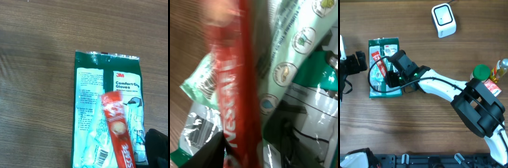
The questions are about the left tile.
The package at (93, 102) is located 175 millimetres from the end effector's fingertips.
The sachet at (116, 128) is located 147 millimetres from the end effector's fingertips.
